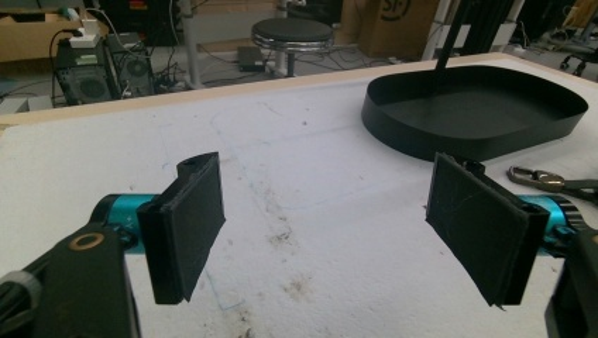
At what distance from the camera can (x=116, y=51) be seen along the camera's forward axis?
134.3 cm

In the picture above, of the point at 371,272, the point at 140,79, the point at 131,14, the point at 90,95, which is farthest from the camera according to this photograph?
the point at 131,14

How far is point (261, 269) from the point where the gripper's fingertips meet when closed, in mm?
101

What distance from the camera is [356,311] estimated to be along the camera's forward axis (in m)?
0.174

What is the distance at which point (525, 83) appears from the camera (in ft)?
1.442

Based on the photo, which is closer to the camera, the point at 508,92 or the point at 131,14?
the point at 508,92

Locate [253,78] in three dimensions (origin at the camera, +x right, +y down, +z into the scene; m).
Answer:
(-0.313, -0.619, 2.079)

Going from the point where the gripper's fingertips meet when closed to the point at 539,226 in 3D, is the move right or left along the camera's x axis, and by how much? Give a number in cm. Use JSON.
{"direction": "right", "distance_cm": 4.2}

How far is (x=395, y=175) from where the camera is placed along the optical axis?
0.277m

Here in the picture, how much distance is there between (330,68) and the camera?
2.372 metres

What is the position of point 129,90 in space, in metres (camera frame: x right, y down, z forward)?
(-0.803, -0.370, 1.437)

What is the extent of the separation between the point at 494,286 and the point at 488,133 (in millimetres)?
332

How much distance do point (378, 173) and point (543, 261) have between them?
0.132 metres

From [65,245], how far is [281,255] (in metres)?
0.148

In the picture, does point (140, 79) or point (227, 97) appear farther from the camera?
point (140, 79)

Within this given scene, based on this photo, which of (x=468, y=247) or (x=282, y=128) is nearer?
(x=468, y=247)

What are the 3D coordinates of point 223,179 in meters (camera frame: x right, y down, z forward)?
(-0.063, 0.009, 0.257)

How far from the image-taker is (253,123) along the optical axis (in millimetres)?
332

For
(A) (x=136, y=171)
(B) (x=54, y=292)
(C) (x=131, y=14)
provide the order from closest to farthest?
(B) (x=54, y=292)
(A) (x=136, y=171)
(C) (x=131, y=14)

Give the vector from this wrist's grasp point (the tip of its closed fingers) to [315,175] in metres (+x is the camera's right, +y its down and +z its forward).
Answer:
(0.004, -0.002, 0.156)

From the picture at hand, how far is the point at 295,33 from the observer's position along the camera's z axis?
1110 mm

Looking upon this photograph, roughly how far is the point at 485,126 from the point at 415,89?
10.1 cm

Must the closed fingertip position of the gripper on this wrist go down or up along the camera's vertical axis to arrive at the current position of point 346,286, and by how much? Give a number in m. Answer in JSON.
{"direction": "down", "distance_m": 0.064}

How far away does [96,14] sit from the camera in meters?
2.003

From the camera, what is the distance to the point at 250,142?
30.2 centimetres

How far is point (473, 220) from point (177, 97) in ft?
1.182

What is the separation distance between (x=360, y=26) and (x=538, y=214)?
3.027 meters
